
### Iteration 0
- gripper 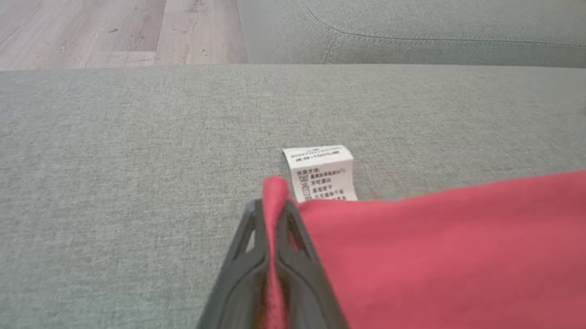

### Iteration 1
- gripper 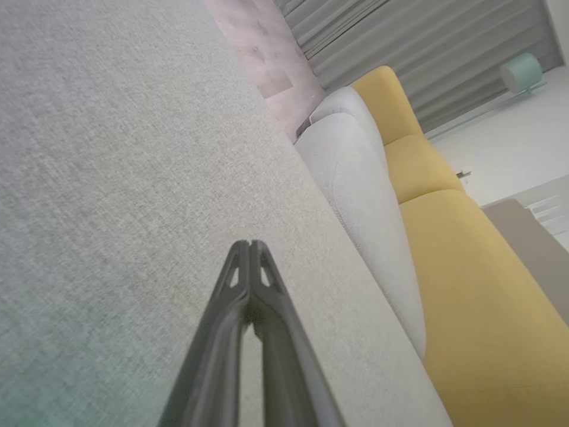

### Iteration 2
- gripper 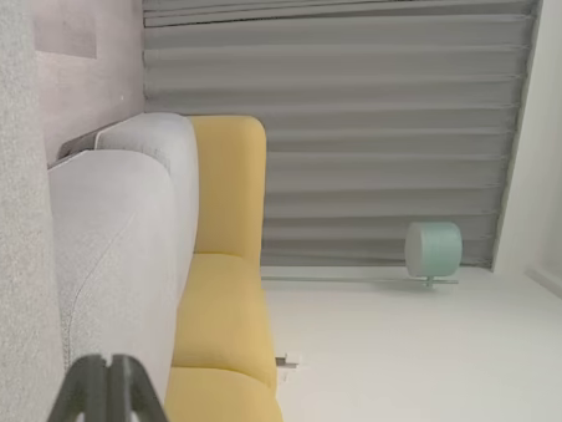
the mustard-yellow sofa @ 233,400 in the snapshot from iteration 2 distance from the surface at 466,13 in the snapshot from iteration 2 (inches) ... 106.0
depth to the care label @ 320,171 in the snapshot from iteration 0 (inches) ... 5.5
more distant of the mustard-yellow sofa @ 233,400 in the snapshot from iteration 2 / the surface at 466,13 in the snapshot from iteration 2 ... surface at 466,13 in the snapshot from iteration 2
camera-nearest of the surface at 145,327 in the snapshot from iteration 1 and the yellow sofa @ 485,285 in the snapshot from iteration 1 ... surface at 145,327 in the snapshot from iteration 1
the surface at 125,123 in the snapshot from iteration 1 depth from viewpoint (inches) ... 5.8
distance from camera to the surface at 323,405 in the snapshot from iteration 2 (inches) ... 86.2
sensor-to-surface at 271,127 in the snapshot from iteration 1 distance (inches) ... 13.2
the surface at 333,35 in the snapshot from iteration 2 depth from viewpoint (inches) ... 140.4
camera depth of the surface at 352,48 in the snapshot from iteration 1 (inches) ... 124.1
